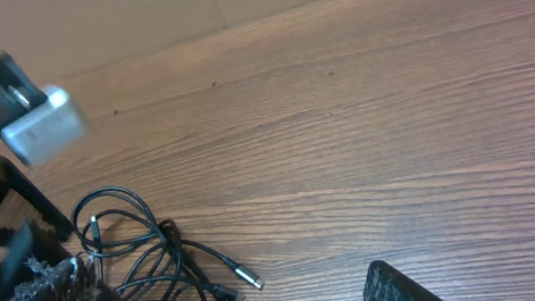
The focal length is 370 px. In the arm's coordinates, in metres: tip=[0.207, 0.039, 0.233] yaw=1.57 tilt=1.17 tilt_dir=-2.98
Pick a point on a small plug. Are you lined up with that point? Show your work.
Small plug: pixel (245, 274)
Spot straight below the gripper: below the picture
Gap right in the picture: about -0.078 m
Gap up in the picture: about 0.101 m
Picture right, in the arm's axes = (cos(yaw), sin(yaw)) = (cos(1.57), sin(1.57)) = (0.001, 1.000)
Picture up, in the arm's axes = (-sin(yaw), cos(yaw)) = (-1.000, 0.001)
Move = gap right * picture right + gap up * picture up = -0.078 * (0.001, 1.000) + 0.101 * (-1.000, 0.001) = (-0.101, -0.078) m
Target = tip + move = (0.207, 0.039) + (-0.101, -0.078) = (0.106, -0.039) m
Distance to move = sqrt((-0.101)^2 + (-0.078)^2) = 0.128 m
Lined up (within 0.02 m)? 0.128 >= 0.02, so no
